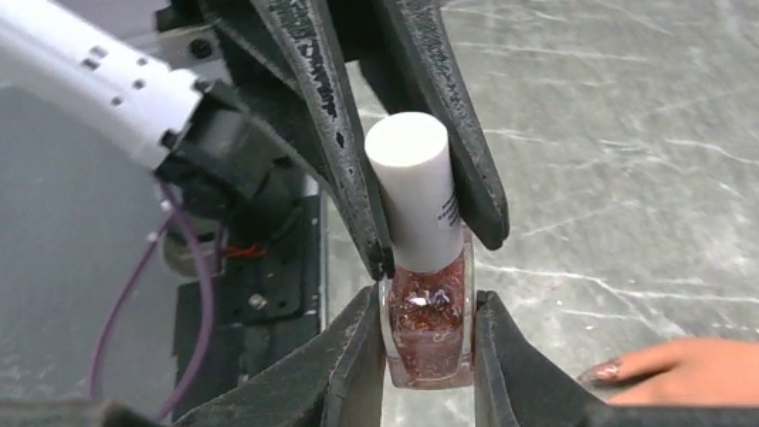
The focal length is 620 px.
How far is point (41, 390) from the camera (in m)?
0.514
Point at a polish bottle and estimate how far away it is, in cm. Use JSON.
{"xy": [424, 294], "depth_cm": 12.9}
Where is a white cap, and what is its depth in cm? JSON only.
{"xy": [407, 135], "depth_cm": 11.4}
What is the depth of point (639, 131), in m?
0.539
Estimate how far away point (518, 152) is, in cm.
55.1
